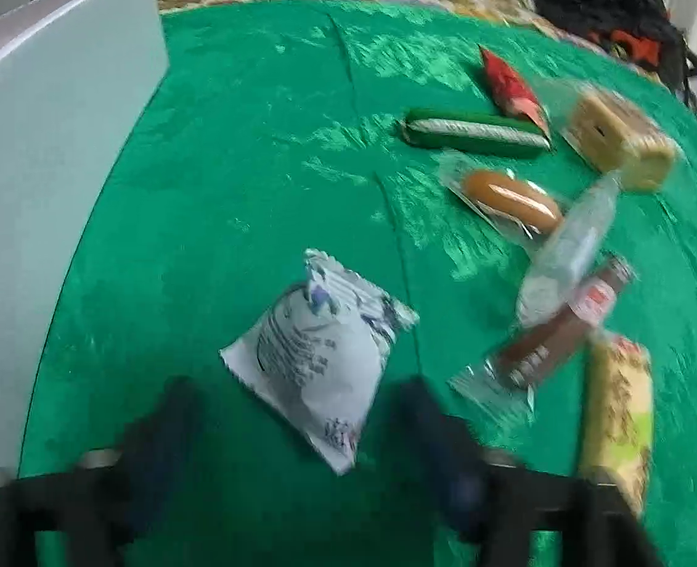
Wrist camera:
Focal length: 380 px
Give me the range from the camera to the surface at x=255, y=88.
24.4 centimetres
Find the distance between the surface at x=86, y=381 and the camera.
11.8 centimetres
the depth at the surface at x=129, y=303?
14.0 centimetres
